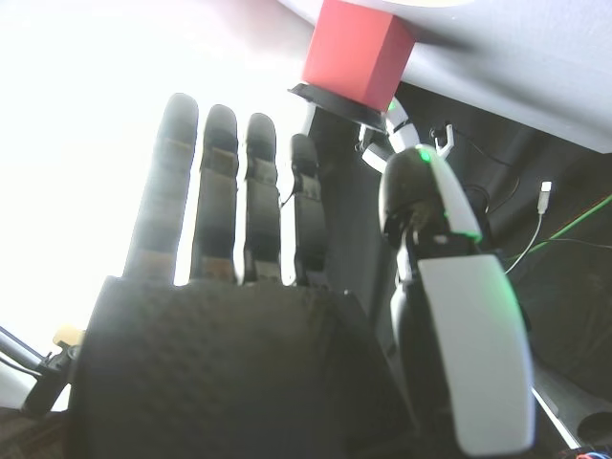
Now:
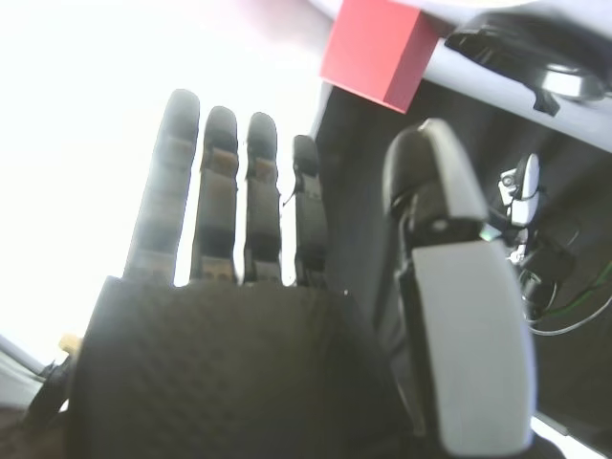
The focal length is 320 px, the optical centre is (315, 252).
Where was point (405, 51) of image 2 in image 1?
[381, 53]
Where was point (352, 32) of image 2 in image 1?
[331, 36]
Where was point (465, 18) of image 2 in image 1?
[434, 21]
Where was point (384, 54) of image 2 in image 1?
[362, 56]
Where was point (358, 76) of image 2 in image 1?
[338, 78]
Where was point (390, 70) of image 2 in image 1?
[368, 71]
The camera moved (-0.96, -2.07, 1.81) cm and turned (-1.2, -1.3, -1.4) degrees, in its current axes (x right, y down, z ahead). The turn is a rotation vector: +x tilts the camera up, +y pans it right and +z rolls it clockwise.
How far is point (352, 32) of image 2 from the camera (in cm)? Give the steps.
Match in image 1: (331, 36)
Lens distortion: small
Corrected for the turn = (331, 36) rotated by (1.2, 1.3, 1.4) degrees = (344, 26)
Shift in x = 344 - 352 = -8 px, too small to triangulate
Depth by eye: about 44.2 cm
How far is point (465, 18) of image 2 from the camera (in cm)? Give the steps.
Match in image 1: (434, 21)
Lens distortion: too large to triangulate
Depth by eye: about 35.2 cm
